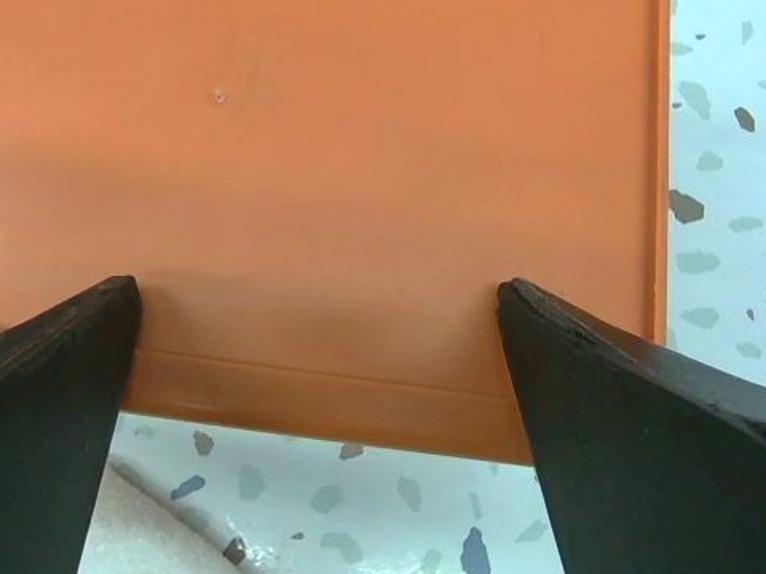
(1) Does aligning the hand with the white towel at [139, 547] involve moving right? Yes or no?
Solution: No.
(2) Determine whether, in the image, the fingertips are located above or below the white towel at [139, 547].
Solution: Above.
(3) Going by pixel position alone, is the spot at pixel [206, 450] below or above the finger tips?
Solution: Below.
